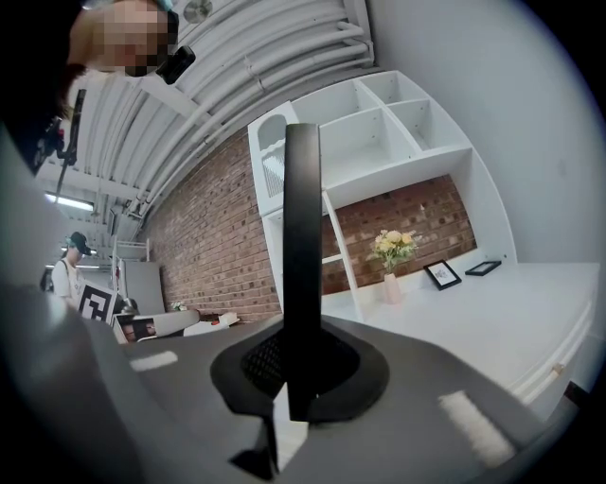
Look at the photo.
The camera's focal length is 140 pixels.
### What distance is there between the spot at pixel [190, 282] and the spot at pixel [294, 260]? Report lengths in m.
1.659 m

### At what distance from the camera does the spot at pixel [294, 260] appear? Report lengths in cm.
7.9 cm

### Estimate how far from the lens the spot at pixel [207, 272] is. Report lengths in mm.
1120 mm

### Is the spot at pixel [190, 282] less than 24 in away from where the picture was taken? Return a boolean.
false

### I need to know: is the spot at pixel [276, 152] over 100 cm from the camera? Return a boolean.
false

